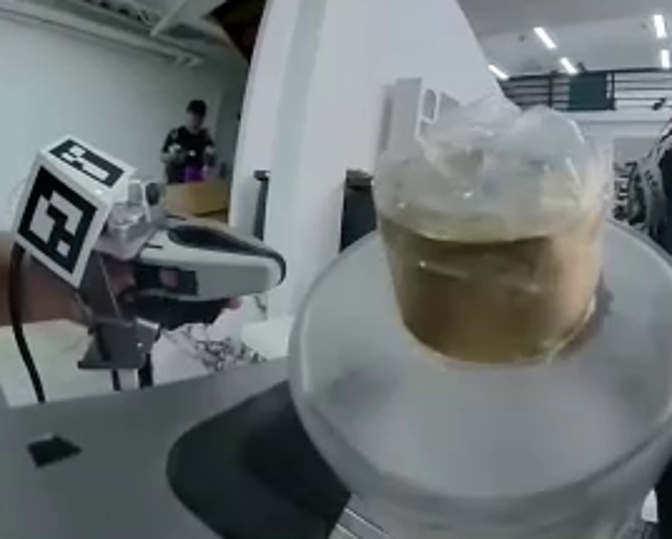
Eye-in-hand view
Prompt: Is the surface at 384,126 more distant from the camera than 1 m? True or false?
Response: True.

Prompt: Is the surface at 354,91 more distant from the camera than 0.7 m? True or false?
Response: True.

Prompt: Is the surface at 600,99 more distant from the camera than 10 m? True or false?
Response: False.

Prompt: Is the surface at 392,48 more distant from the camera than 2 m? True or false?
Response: True.

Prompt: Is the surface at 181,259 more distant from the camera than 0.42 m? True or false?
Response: False.

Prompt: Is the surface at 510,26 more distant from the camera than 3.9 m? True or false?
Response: True.

